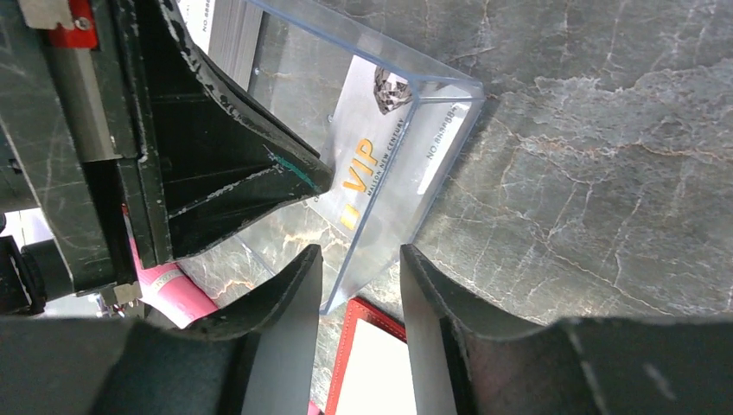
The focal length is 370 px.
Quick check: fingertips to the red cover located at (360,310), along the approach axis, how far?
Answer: Roughly 0.7 cm
